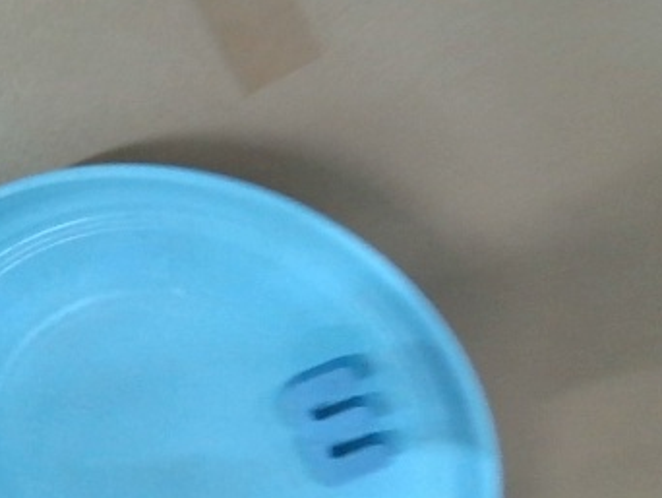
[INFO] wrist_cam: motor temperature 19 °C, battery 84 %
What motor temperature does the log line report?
The log line reports a motor temperature of 19 °C.
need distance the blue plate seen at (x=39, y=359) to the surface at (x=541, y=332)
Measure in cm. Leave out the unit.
14.9
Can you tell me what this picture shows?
A round plastic dish with a raised rim sits on a plain brownish surface, with a small slotted shape inside it, all slightly blurry.
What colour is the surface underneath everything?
Brownish beige
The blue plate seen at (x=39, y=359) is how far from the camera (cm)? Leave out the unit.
21.9
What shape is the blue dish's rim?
Round and curved
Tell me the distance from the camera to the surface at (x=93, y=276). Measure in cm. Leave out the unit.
21.1
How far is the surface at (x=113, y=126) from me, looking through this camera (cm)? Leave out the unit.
20.6
